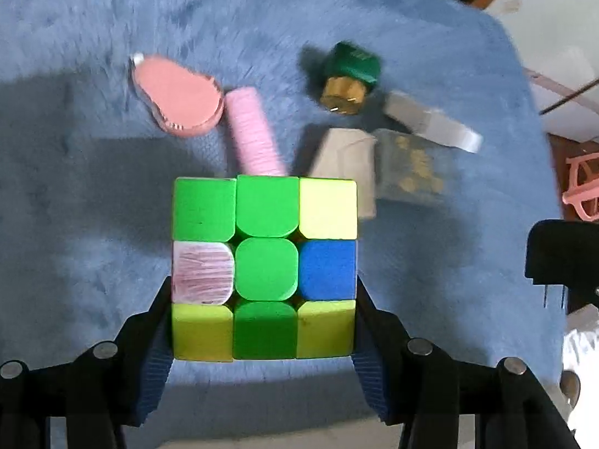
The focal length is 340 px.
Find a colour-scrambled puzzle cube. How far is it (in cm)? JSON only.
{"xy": [265, 269], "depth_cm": 8.8}
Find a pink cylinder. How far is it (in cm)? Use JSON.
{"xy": [253, 132], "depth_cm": 20.4}
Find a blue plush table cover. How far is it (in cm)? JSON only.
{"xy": [39, 214], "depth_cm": 19.1}
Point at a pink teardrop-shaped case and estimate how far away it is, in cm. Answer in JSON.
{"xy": [179, 96], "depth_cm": 20.8}
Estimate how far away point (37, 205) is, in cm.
19.2
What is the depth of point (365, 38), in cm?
25.9
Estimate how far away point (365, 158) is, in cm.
20.9
